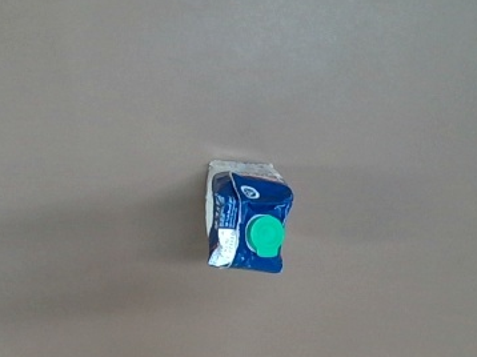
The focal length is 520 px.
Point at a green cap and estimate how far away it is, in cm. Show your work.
Position in the image: (264, 229)
Edges: (265, 215), (265, 257)
Apparent size = 257 - 215 = 42 px
True size ≈ 3.6 cm
Depth = focal length * true size / apparent size = 520 * 3.6 / 42 = 44.6 cm
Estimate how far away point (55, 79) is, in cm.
59.9
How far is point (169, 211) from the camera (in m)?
0.64
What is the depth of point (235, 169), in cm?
56.2
